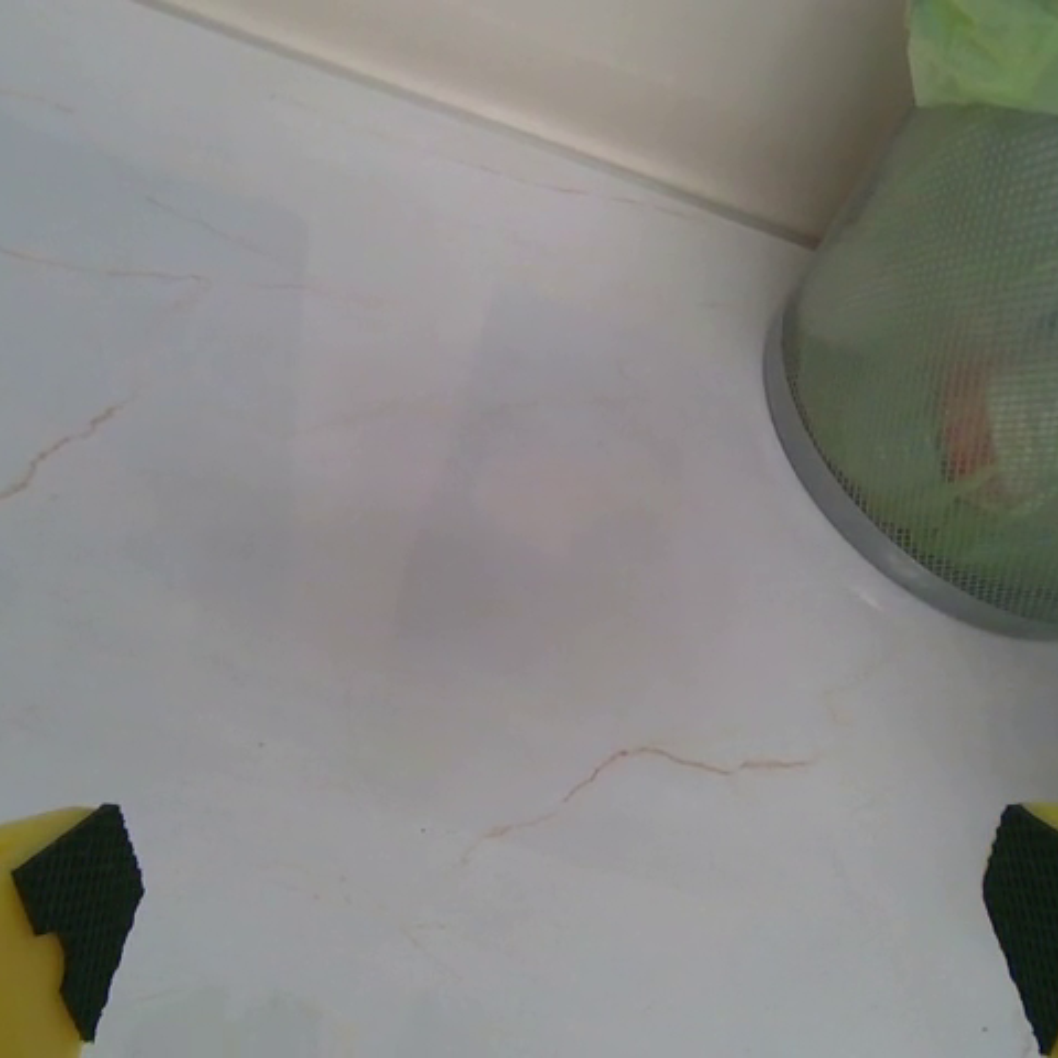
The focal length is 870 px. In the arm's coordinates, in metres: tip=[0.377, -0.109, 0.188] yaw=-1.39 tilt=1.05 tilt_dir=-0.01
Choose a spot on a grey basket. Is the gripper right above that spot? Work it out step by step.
Grey basket: pixel (1008, 353)
Where the gripper would land: (363, 987)
Offset right in the picture ≈ 0.171 m
Offset up in the picture ≈ 0.172 m
Picture right, in the arm's axes = (cos(yaw), sin(yaw)) = (cos(-1.39), sin(-1.39)) = (0.180, -0.984)
Picture up, in the arm's axes = (-sin(yaw), cos(yaw)) = (0.984, 0.180)
Move = offset right · picture right + offset up · picture up = 0.171 · (0.180, -0.984) + 0.172 · (0.984, 0.180) = (0.200, -0.137) m
Target = tip + move = (0.377, -0.109) + (0.200, -0.137) = (0.577, -0.246) m
Distance to move = √(0.200² + (-0.137)²) = 0.242 m
Lined up (within 0.02 m)? 0.242 ≥ 0.02, so no
